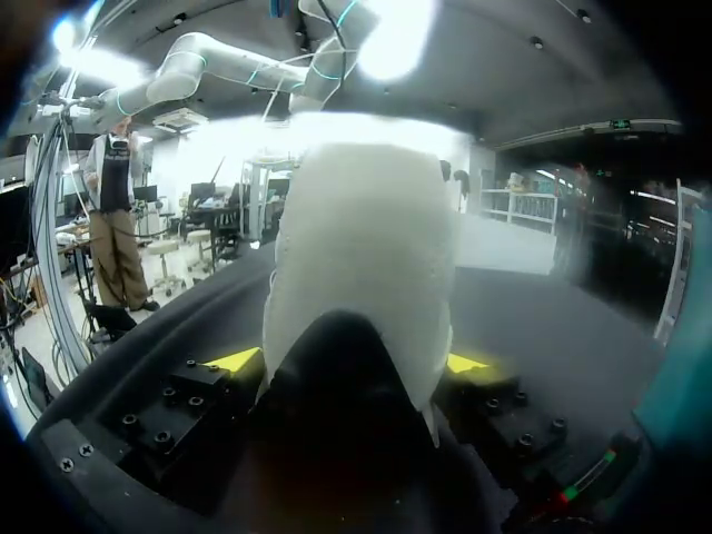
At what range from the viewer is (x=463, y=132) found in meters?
4.108

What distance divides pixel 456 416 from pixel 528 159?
5884 millimetres

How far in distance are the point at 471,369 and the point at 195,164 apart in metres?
5.738

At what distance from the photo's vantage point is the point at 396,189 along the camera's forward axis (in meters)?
0.075

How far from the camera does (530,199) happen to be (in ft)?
9.208

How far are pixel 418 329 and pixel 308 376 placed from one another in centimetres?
4.0

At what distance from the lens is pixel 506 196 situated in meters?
3.694

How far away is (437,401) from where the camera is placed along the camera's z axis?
81 mm

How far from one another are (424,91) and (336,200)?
501.0cm

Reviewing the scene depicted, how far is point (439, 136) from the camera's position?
418.6 cm

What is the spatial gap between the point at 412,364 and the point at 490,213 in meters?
5.513

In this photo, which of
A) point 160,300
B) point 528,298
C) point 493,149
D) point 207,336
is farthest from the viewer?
point 493,149

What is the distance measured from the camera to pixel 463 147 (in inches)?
165.58

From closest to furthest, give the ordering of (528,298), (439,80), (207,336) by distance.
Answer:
(207,336), (528,298), (439,80)

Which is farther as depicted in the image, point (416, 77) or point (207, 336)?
point (416, 77)

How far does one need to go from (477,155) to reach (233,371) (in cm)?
570.4

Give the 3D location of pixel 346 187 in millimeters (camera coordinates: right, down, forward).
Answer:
(-1, -28, 76)

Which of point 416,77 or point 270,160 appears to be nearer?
point 270,160

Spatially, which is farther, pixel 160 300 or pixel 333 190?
pixel 160 300

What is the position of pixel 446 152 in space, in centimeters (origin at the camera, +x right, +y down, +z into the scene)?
(211.8, -250.9, 428.4)

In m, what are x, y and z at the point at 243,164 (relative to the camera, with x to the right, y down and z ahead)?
(-0.942, -0.948, 1.809)

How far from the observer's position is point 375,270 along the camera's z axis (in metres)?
0.075

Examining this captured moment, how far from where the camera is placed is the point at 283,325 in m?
0.080
